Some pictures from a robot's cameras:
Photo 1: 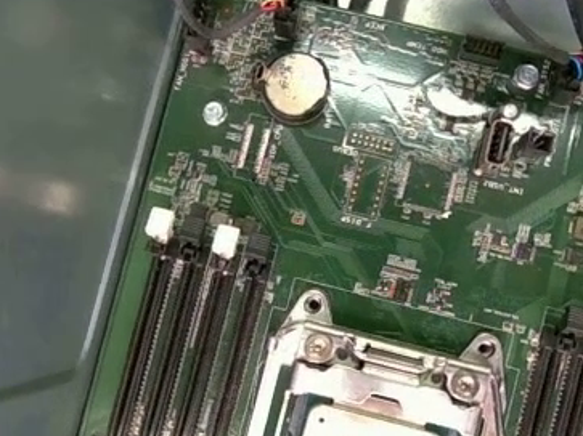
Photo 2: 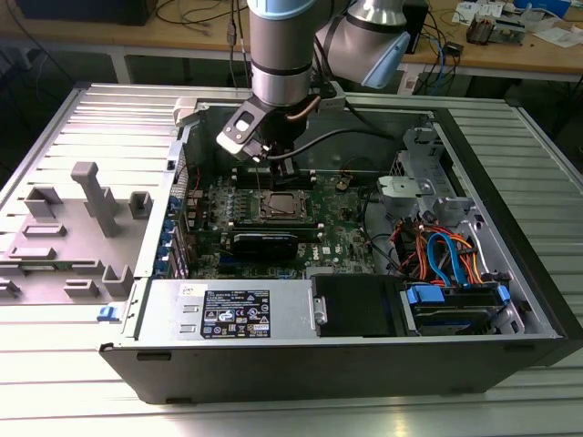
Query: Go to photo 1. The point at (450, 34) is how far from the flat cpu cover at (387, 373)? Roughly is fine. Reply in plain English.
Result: About 4 in, straight-line.
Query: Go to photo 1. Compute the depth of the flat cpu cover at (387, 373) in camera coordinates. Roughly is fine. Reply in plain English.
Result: It's roughly 8 in from the lens.
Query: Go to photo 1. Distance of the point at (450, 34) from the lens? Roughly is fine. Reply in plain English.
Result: Approximately 8 in.
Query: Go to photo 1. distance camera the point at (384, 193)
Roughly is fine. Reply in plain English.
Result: Roughly 8 in from the viewpoint.
